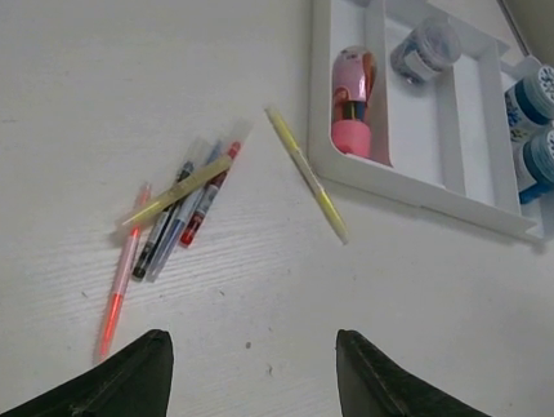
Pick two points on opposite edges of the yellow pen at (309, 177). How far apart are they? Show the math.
Actual size ≈ 15.2 cm
Edges: (269, 107), (347, 242)
Size in pixels = √((347 − 269)² + (242 − 107)²) = 156 px
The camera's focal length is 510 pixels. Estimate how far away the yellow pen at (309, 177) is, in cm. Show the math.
Depth = focal length × actual size ÷ size in pixels = 510 × 15.2 ÷ 156 = 49.7 cm
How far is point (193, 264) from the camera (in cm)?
40.8
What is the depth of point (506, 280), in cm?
56.1
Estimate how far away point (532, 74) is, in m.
0.596
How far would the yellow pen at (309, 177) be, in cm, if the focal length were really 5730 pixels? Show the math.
Depth = focal length × actual size ÷ size in pixels = 5730 × 15.2 ÷ 156 = 558.3 cm
